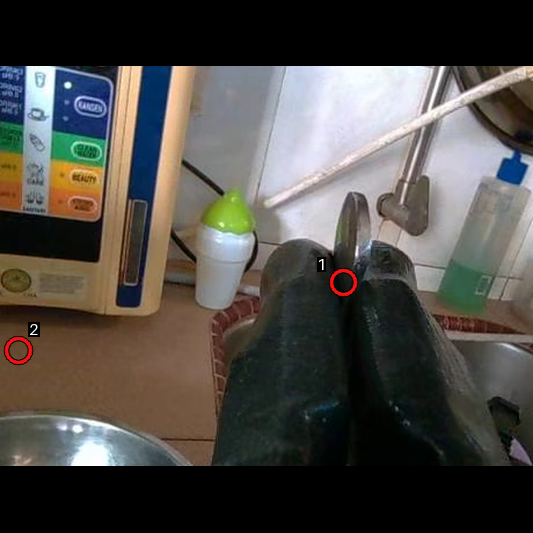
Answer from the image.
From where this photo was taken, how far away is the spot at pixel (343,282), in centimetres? Estimated at 8.1 centimetres.
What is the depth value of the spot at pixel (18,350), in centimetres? The spot at pixel (18,350) sits about 34.4 centimetres away.
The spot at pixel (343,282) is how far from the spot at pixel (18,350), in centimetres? Around 32.9 centimetres, point to point.
